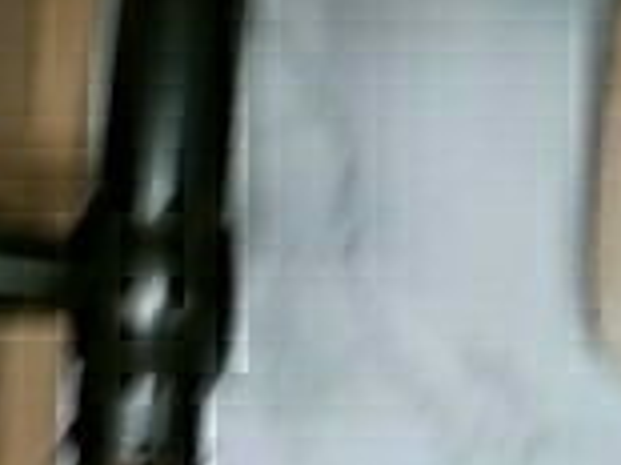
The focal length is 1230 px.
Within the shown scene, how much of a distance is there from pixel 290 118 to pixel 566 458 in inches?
3.60

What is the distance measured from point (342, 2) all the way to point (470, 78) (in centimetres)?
3.2

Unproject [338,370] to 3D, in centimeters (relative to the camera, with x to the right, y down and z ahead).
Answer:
(0.6, 3.0, 27.5)

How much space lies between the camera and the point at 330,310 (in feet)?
0.898

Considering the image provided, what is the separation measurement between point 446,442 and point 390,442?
12mm

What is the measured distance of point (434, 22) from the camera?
0.264 metres

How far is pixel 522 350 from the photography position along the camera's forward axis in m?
0.267

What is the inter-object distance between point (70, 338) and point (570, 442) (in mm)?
121

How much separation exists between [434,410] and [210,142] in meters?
0.108

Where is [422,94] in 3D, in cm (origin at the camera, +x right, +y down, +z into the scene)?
(2.4, -3.0, 26.6)

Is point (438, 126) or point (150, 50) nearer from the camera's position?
point (150, 50)

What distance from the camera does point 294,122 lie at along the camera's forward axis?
272 mm

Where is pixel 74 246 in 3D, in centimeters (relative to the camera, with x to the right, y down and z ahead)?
(-3.6, 0.2, 18.8)

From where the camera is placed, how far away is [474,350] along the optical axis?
0.269 m

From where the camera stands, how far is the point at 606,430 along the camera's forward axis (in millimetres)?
265

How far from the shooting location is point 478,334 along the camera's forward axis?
0.880ft

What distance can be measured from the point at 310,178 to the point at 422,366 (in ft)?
0.153

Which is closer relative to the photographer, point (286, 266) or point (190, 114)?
point (190, 114)

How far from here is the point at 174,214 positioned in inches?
7.25

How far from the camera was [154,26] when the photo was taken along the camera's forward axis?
18.2 centimetres
